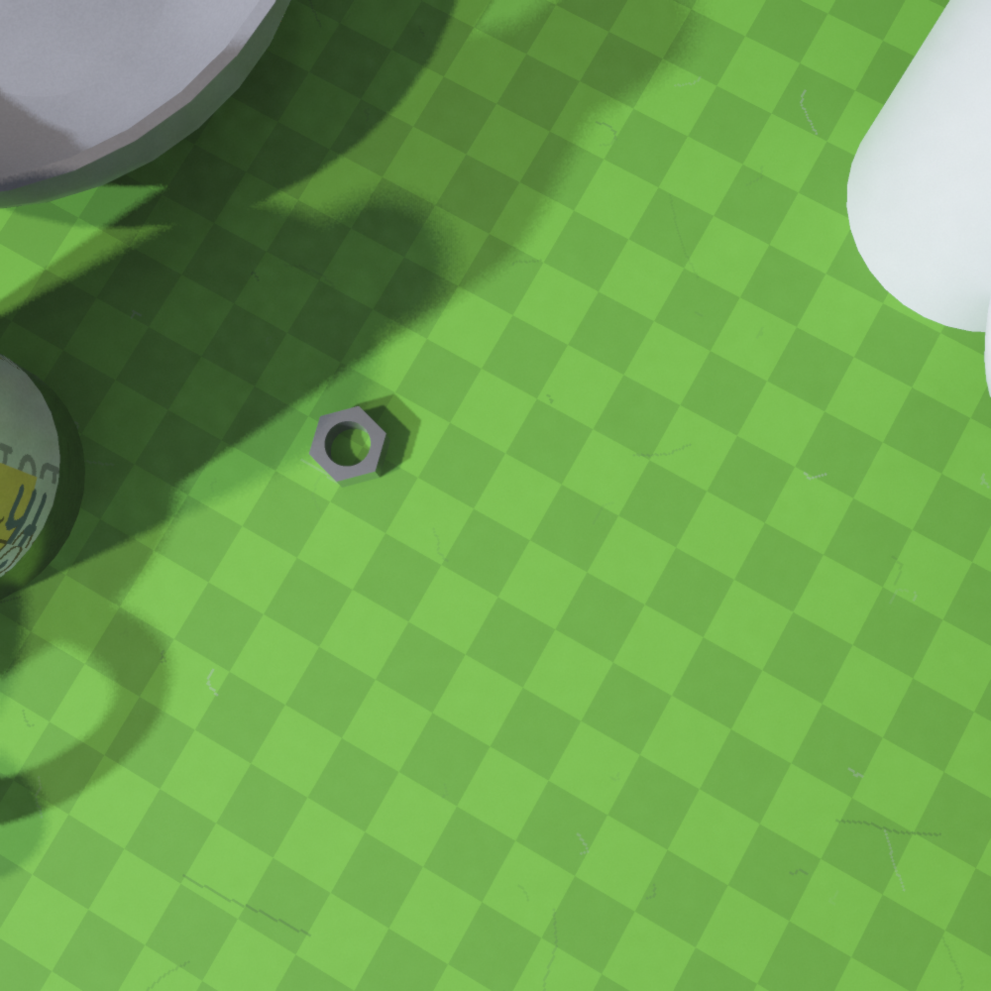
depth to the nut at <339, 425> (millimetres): 264
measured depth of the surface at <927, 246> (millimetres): 244
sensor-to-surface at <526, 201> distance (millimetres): 278
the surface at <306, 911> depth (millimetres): 253
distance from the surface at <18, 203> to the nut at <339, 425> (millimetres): 83
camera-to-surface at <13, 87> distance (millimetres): 282
